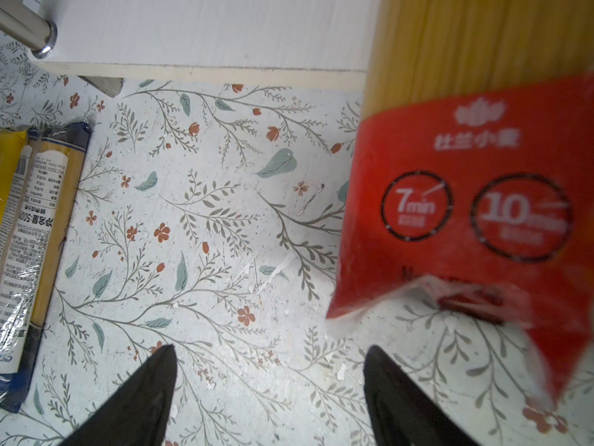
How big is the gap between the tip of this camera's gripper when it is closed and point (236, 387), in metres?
0.124

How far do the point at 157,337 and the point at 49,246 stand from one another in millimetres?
148

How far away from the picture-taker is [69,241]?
0.791 feet

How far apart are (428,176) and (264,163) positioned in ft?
0.466

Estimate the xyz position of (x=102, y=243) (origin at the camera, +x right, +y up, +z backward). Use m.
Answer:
(-0.195, -0.019, -0.231)

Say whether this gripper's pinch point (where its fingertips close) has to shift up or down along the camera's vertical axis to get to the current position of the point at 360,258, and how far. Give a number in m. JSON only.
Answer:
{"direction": "up", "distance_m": 0.037}

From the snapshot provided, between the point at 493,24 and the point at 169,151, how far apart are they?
9.01 inches

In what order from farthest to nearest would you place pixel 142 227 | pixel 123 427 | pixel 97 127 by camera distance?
pixel 97 127 → pixel 142 227 → pixel 123 427

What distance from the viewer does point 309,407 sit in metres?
0.178

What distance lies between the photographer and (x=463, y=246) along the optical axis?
0.073 metres

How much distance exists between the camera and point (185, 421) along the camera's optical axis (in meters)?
0.196

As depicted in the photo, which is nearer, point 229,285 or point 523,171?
point 523,171

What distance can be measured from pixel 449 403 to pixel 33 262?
36.2 centimetres

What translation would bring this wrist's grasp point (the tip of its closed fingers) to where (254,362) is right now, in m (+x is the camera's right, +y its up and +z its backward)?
(-0.021, -0.050, -0.094)

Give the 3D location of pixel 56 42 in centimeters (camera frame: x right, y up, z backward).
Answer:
(-19.6, 13.8, -17.9)

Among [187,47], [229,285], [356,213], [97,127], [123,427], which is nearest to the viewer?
[123,427]

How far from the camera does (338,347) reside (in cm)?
17.7

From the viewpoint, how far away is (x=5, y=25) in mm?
158

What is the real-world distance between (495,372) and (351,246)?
5.28 inches

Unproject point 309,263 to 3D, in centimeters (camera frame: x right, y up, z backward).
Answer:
(0.8, -2.8, -18.6)

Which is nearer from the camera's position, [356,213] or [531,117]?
[531,117]

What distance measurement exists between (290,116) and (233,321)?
0.159m

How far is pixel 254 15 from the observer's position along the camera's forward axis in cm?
14.0

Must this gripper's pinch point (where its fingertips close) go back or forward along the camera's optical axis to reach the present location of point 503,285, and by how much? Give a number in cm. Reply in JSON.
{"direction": "back", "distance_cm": 2.6}

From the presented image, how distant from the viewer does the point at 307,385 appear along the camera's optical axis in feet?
0.588

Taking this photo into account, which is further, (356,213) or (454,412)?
(454,412)

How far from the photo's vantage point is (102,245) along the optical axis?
23.0cm
